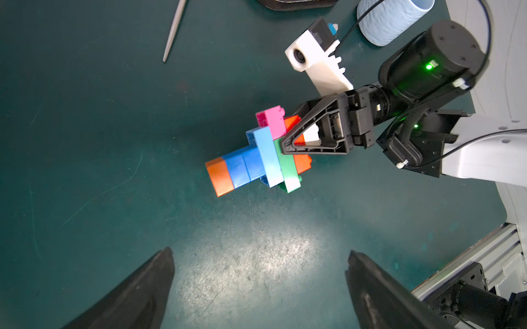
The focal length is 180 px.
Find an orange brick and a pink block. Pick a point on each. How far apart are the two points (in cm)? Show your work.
Orange brick: at (216, 166), depth ~ 18.1 cm
Pink block: at (269, 118), depth ~ 19.6 cm
Difference across the image ~ 7.1 cm
Depth difference = 19.6 - 18.1 = 1.5 cm
Straight-line distance = sqrt(difference across the image**2 + depth difference**2) = sqrt(7.1**2 + 1.5**2) = 7.3 cm
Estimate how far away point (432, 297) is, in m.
0.360
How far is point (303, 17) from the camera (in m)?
0.329
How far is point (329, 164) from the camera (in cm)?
31.9
